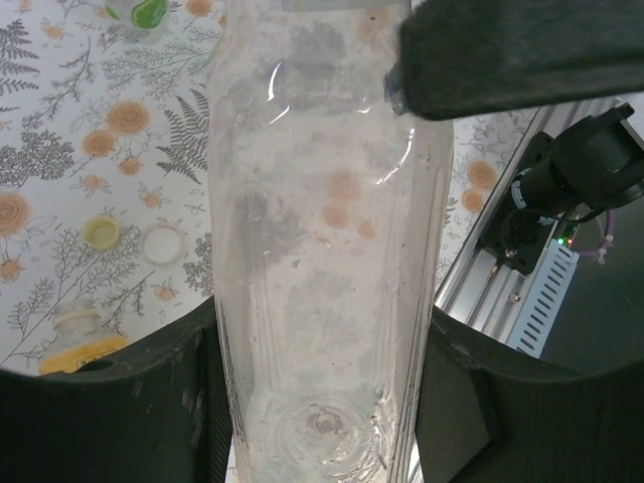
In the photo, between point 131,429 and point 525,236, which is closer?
point 131,429

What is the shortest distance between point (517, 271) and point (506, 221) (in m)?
0.06

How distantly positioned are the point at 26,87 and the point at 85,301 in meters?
0.23

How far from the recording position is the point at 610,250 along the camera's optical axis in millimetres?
491

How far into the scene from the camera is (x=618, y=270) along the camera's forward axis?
0.48 metres

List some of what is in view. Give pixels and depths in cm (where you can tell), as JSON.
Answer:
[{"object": "short squat green plastic bottle", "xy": [140, 10]}, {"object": "bench", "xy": [60, 131], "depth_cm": 39.0}]

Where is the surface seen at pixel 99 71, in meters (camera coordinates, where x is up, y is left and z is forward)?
(0.183, 0.235, 0.419)

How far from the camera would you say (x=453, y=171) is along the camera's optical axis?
1.561ft

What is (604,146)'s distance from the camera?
35.4 centimetres

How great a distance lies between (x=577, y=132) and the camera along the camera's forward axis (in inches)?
14.44

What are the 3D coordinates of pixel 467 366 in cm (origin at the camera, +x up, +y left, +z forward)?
(-2.5, -2.9, 7.7)

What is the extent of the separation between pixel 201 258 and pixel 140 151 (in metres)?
0.13

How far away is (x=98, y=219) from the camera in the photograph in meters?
0.37

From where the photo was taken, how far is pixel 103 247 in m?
0.36

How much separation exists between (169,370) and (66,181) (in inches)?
14.95

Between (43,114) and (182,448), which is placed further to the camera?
(43,114)

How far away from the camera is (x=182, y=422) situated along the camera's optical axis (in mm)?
80

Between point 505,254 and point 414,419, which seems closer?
point 414,419
